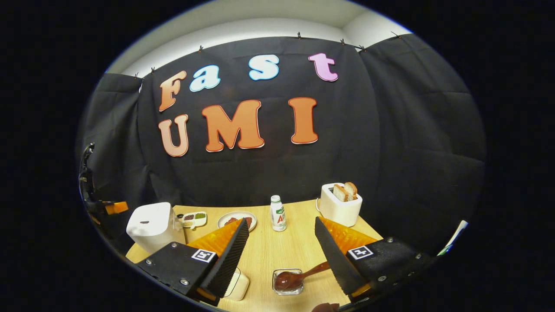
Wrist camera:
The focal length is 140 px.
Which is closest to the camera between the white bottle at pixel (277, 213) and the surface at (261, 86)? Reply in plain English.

Comparing the white bottle at pixel (277, 213) and the surface at (261, 86), the smaller distance from the camera belongs to the white bottle at pixel (277, 213).

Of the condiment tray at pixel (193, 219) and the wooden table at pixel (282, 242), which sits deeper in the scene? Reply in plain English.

Comparing the wooden table at pixel (282, 242) and the condiment tray at pixel (193, 219), the more distant object is the condiment tray.

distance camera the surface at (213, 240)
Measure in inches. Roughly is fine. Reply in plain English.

The surface at (213, 240) has a depth from the camera of 3 inches.

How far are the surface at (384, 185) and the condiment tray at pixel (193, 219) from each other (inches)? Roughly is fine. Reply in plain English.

The direct distance between the surface at (384, 185) and the condiment tray at pixel (193, 219) works out to 47 inches.

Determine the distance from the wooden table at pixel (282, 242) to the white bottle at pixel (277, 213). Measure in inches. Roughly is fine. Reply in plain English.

Between the wooden table at pixel (282, 242) and the white bottle at pixel (277, 213), the distance is 6 inches.

